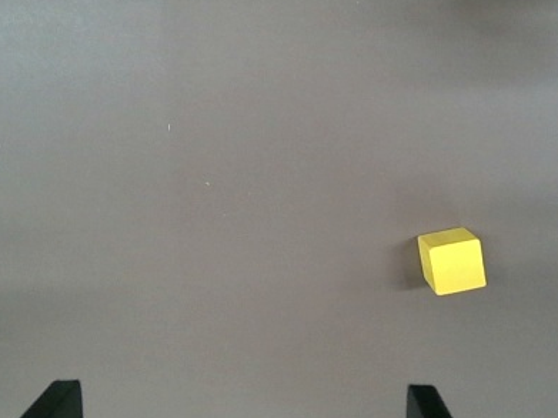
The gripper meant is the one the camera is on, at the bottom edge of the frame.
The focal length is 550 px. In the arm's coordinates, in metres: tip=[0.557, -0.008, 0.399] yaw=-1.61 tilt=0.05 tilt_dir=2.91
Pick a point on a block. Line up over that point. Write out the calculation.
Block: pixel (454, 261)
Spot straight below the gripper: (275, 190)
Error right in the image: about 0.172 m
Error up in the image: about -0.065 m
Image right, in the arm's axes = (cos(yaw), sin(yaw)) = (cos(-1.61), sin(-1.61)) = (-0.039, -0.999)
Image up, in the arm's axes = (-sin(yaw), cos(yaw)) = (0.999, -0.039)
Move = error right * image right + error up * image up = 0.172 * (-0.039, -0.999) + (-0.065) * (0.999, -0.039) = (-0.072, -0.169) m
Goal = tip + move = (0.557, -0.008) + (-0.072, -0.169) = (0.485, -0.177) m
Length of the move = sqrt((-0.072)^2 + (-0.169)^2) = 0.184 m
Already lined up (within 0.02 m)? 0.184 >= 0.02, so no
